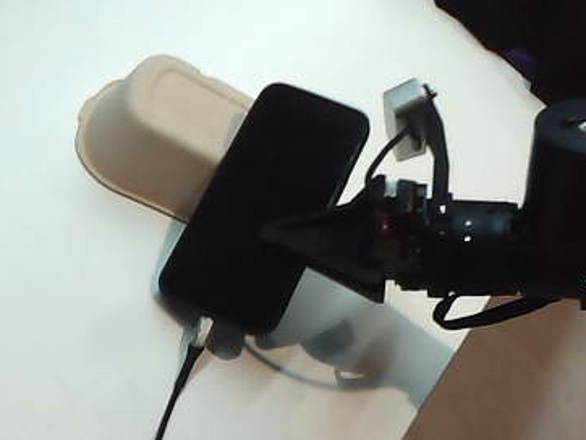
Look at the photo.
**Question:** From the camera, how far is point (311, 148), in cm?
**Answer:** Roughly 51.2 centimetres.

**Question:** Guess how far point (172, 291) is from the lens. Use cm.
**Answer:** I'd estimate 45.5 centimetres.

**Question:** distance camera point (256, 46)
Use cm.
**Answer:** 67.9 centimetres.

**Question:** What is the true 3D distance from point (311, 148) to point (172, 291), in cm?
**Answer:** Somewhere around 14.0 centimetres.

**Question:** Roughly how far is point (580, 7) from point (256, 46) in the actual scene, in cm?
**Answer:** Straight line: 43.5 centimetres.

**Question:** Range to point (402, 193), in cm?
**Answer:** I'd estimate 41.5 centimetres.

